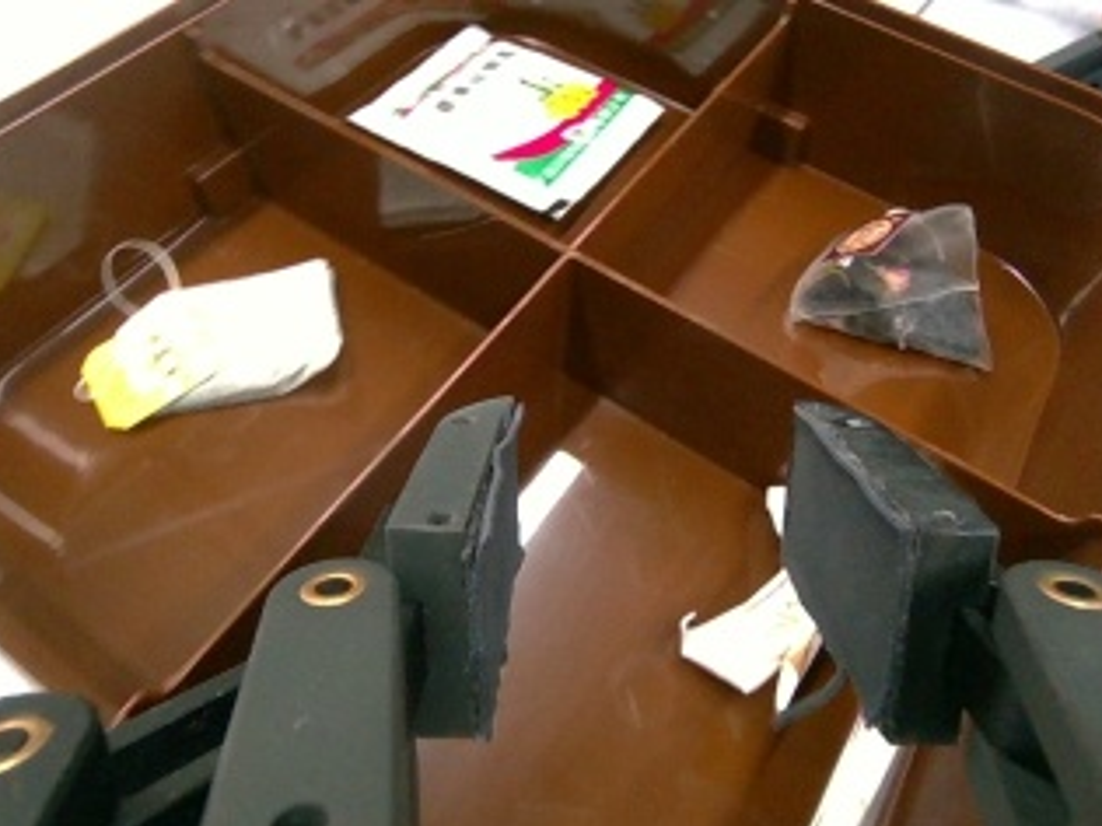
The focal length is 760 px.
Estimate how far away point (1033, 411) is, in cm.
22.0
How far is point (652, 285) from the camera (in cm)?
23.0
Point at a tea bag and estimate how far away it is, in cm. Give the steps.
Location: (890, 288)
Edges: (888, 341), (922, 212)
Span in the image = sqrt((922 - 888)^2 + (341 - 212)^2) = 133 px
True span: about 3.8 cm
Depth = focal length * true span / span in the image = 760 * 3.8 / 133 = 21.7 cm
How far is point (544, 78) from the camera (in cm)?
27.2
